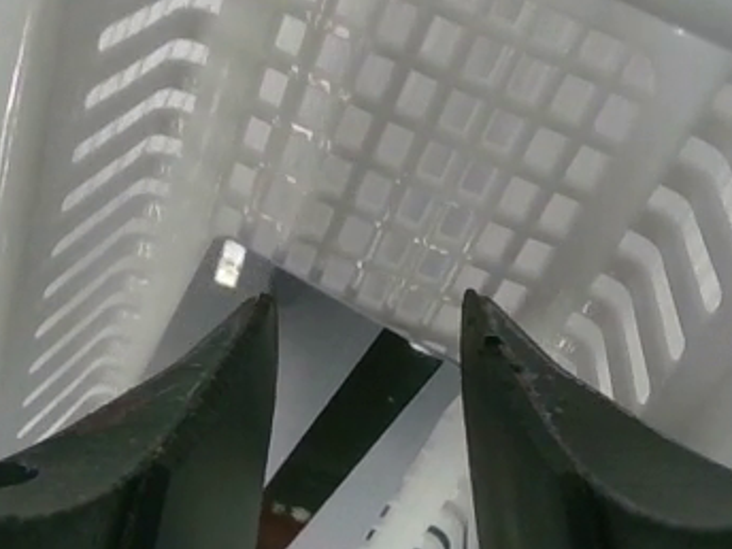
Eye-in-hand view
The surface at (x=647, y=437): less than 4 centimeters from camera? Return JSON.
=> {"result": false}
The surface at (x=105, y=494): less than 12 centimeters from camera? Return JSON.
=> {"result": true}
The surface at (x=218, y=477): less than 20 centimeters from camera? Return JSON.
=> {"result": true}
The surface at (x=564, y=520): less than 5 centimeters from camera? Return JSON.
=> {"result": false}
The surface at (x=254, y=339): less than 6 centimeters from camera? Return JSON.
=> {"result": false}
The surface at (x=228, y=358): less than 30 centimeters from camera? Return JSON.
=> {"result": true}
